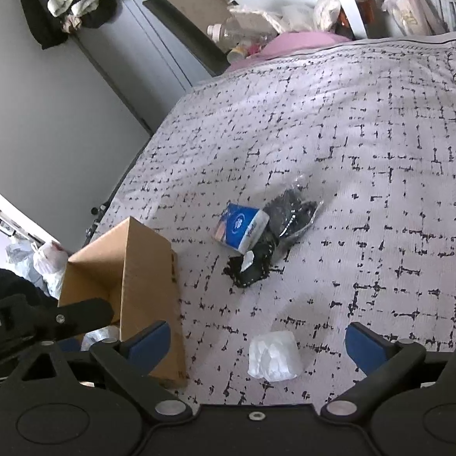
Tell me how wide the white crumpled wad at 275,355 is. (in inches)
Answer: 1.7in
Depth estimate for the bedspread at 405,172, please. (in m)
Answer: 0.292m
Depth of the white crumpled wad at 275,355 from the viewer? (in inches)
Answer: 8.9in
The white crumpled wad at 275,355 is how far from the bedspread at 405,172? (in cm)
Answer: 24.1cm
